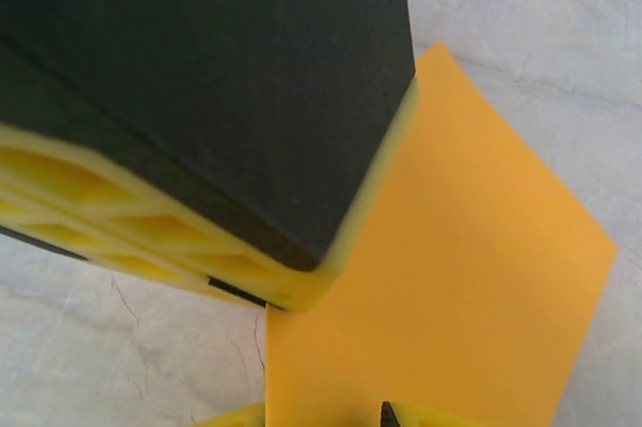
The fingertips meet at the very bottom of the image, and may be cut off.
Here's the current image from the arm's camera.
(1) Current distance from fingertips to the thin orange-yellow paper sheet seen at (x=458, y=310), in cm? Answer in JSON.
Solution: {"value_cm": 5.1}
